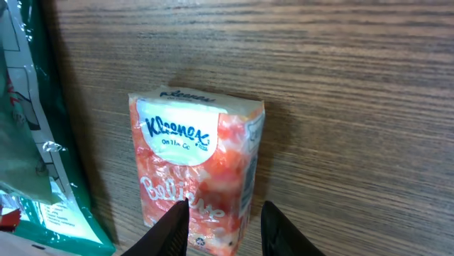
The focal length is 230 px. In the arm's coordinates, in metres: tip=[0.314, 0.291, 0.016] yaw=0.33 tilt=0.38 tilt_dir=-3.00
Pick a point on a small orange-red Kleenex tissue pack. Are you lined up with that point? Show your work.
Small orange-red Kleenex tissue pack: at (195, 171)
Spot straight below the gripper: (225, 209)
Offset right in the picture ~ -0.013 m
Offset up in the picture ~ 0.015 m
Picture right, in the arm's axes = (cos(yaw), sin(yaw)) = (cos(0.33), sin(0.33)) = (0.946, 0.324)
Picture up, in the arm's axes = (-sin(yaw), cos(yaw)) = (-0.324, 0.946)
Move = offset right * picture right + offset up * picture up = -0.013 * (0.946, 0.324) + 0.015 * (-0.324, 0.946) = (-0.017, 0.010) m
New position = tip + move = (0.314, 0.291) + (-0.017, 0.010) = (0.297, 0.301) m
Length of the move = sqrt((-0.017)**2 + 0.010**2) = 0.01972 m
Lined up (within 0.02 m)? 0.01972 < 0.02, so yes
